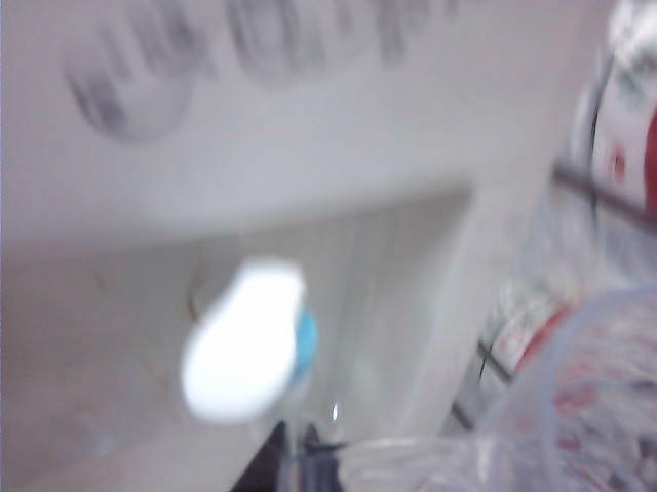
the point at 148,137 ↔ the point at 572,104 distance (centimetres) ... 11.3
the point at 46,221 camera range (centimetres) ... 8.5
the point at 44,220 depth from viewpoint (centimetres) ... 8.4
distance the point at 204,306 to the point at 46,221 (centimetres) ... 8.6
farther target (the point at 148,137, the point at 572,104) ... point at 572,104
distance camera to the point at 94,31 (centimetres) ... 7.2
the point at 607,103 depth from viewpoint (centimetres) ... 34.3
